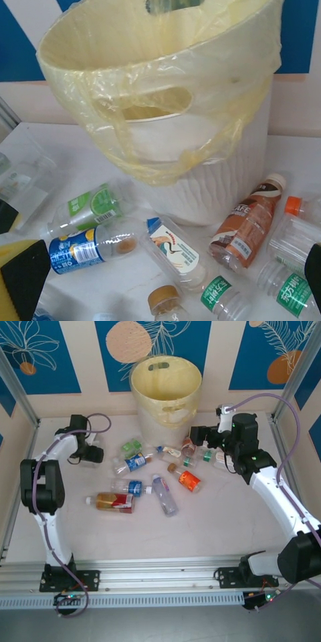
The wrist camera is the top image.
* **hand-frame displacement to the bin located at [161, 66] (mm; use signs: + is right and down and forward):** [-11, -47, +136]
